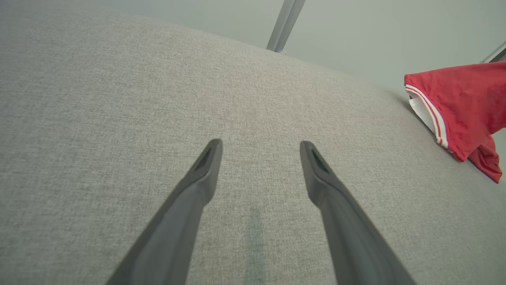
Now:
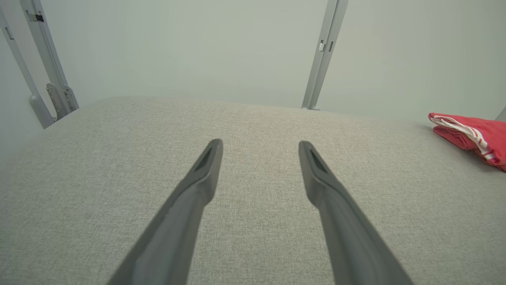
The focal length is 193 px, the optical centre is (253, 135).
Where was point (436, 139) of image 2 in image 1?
[408, 110]
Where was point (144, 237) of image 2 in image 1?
on the gripper
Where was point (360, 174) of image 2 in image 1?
[332, 152]
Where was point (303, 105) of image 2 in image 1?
[269, 45]
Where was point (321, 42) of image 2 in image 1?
out of view
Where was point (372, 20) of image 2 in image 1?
out of view
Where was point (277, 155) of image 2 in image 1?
[222, 115]
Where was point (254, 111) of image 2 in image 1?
[199, 41]
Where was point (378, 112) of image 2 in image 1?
[345, 69]
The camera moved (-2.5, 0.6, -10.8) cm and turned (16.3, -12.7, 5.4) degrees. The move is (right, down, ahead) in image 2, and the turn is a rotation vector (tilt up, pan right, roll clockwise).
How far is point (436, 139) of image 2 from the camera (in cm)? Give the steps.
Same point in image 1: (408, 110)
Lens distortion: too large to triangulate
Depth ≈ 42.0 cm
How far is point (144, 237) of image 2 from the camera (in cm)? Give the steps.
Same point in image 1: it moves with the camera, so can't triangulate
Depth ≈ 5.6 cm
